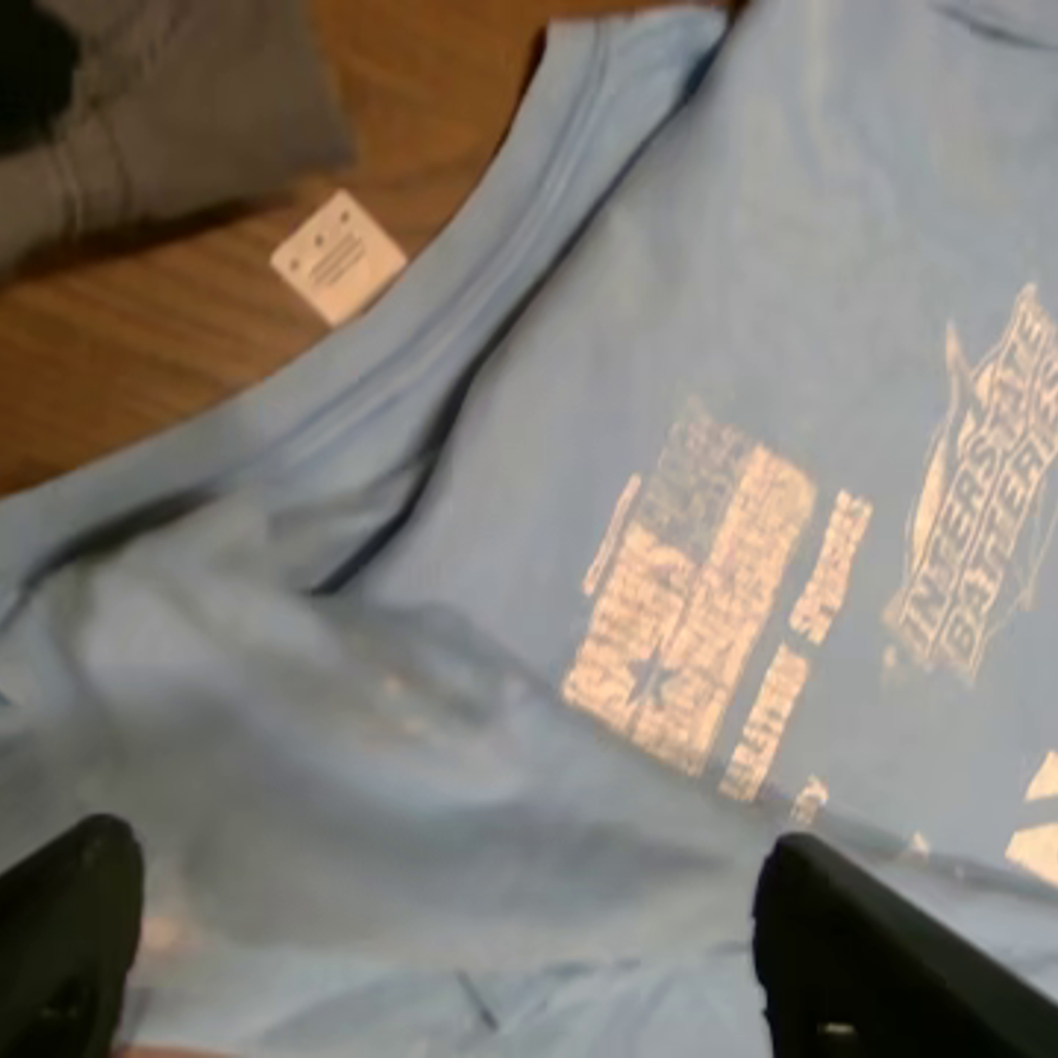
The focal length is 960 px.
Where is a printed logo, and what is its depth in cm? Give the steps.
Pixel: (1003, 445)
Edge pixels: (952, 667), (1036, 291)
Span in pixels = √((1036 − 952)² + (667 − 291)²) = 385 px
Actual span ≈ 12.1 cm
Distance from the camera = focal length × actual span ÷ span in pixels = 960 × 12.1 ÷ 385 = 30.2 cm
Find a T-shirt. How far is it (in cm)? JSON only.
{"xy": [874, 518], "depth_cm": 27.7}
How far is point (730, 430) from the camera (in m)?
0.263
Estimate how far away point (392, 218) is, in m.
0.235
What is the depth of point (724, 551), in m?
0.262
